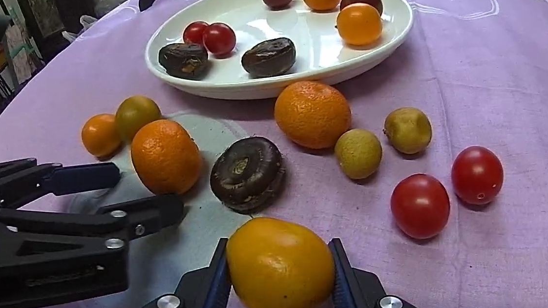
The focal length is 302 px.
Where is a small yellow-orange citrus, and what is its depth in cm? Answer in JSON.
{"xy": [279, 270], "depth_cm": 9.3}
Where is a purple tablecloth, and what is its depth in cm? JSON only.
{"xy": [523, 278], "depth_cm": 10.1}
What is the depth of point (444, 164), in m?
0.154
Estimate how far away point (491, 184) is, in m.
0.119
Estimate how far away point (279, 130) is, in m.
0.195
